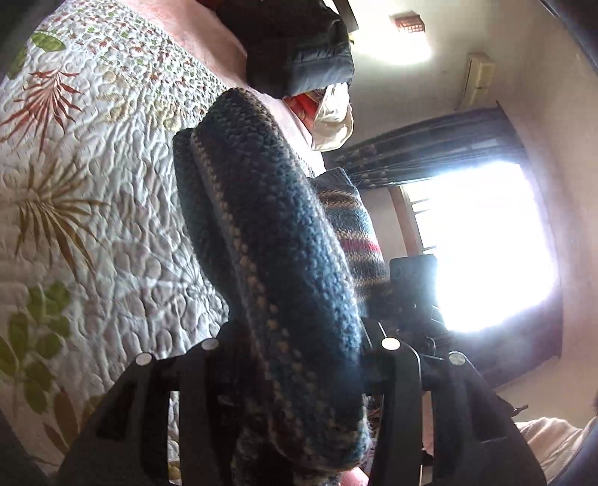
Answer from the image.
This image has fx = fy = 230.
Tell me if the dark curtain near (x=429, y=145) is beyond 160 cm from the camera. Yep
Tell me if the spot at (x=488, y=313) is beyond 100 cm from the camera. Yep
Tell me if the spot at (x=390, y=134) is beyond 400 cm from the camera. Nope
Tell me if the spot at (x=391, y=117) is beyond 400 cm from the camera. Nope
